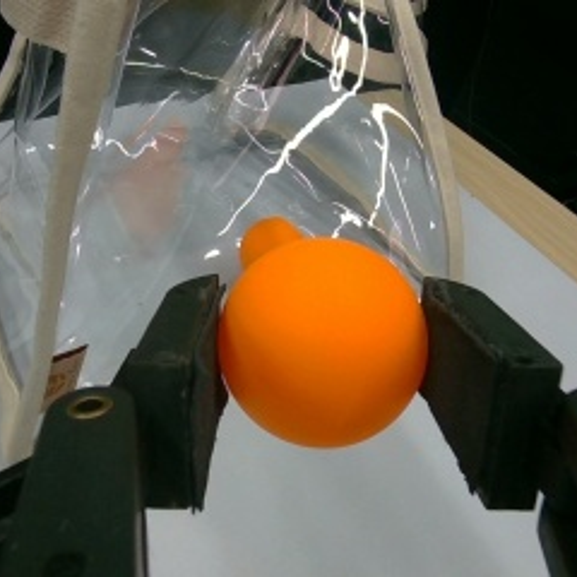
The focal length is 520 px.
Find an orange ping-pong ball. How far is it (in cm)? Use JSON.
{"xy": [323, 330], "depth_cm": 7.7}
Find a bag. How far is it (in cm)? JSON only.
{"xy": [183, 116], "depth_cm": 41.0}
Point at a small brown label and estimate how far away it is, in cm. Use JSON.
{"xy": [68, 361], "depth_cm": 19.9}
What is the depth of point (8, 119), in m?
0.32
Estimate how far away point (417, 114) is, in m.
0.28
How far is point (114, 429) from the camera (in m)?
0.06
